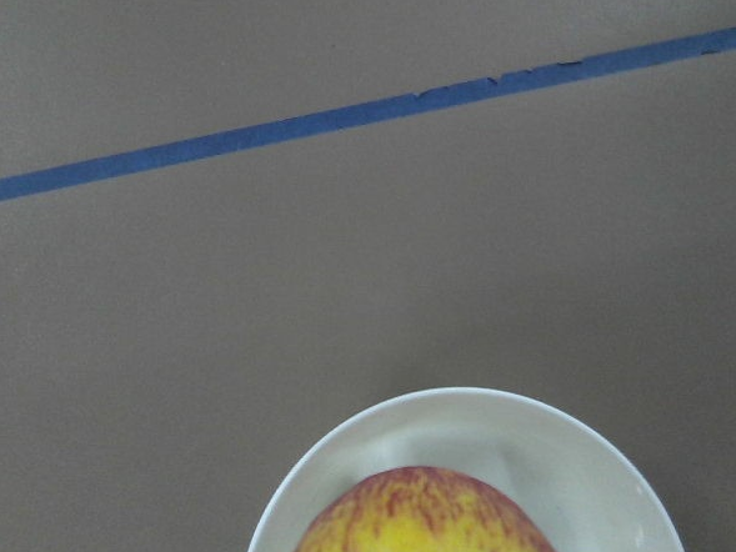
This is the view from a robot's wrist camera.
**Question:** Which sits further from the lens, point <151, 4> or point <306, 294>?
**Answer:** point <151, 4>

**Question:** I'd like the distance from the camera to point <510, 414>. (Unit: meters) Digits only.
**Answer:** 0.175

**Question:** how far apart point <516, 105> and point <306, 294>
(Unit: meters) Digits only.
**Answer:** 0.114

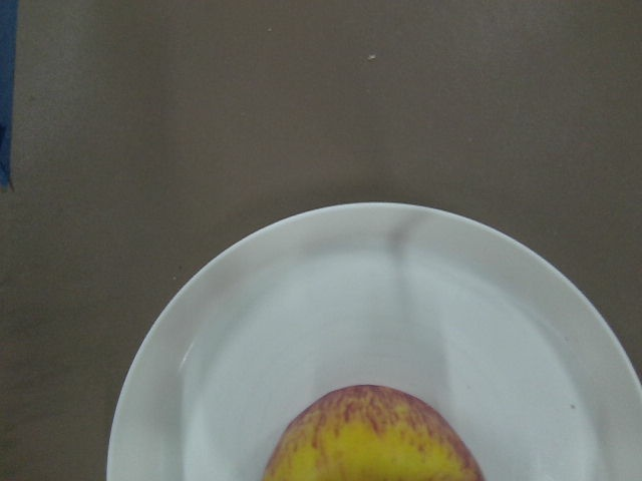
**Question:** Which sits further from the lens, point <46, 187> or point <574, 369>?
**Answer:** point <46, 187>

**Question:** I'd like the distance from the camera to point <630, 424>. (Unit: meters) Digits only.
**Answer:** 0.154

**Question:** how far apart point <46, 187> and point <232, 200>
(Unit: meters) Digits only.
**Answer:** 0.080

